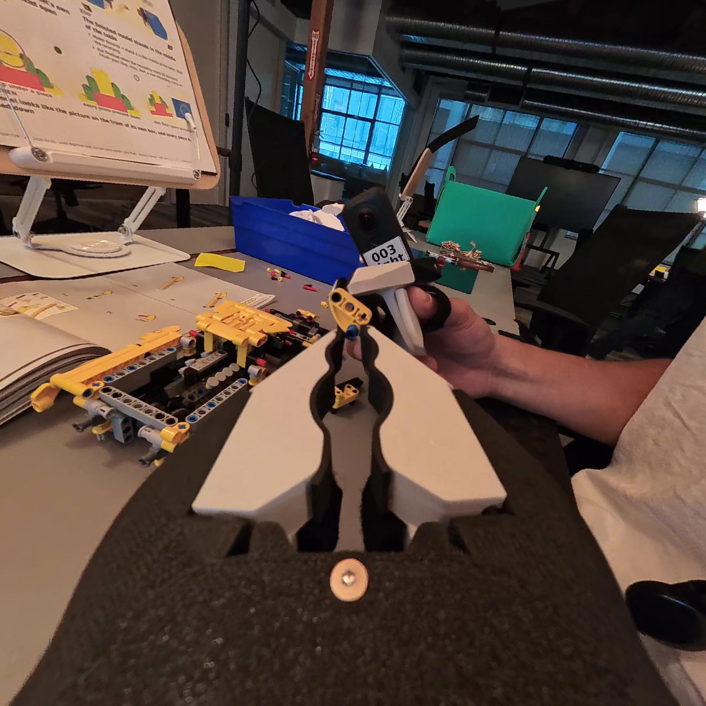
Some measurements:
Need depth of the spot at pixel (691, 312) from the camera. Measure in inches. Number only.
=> 108.4
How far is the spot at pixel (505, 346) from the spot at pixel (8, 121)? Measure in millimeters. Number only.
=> 524
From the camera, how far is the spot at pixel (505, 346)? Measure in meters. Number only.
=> 0.296
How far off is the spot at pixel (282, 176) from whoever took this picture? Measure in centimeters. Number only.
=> 146.6
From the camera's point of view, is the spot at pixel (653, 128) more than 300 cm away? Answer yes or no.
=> Yes
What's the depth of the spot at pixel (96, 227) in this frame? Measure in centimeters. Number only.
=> 240.8
